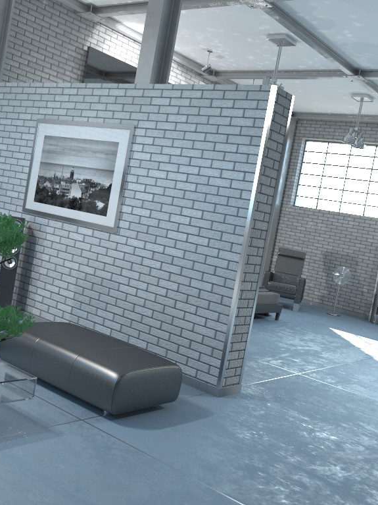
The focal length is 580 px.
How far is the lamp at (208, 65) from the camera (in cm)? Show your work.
Edge pixels: (211, 50), (205, 73)
Real span ≈ 38.7 cm
Span in pixels = sqrt((211 - 205)^2 + (73 - 50)^2) = 24 px
Depth = focal length * real span / span in pixels = 580 * 38.7 / 24 = 935.2 cm
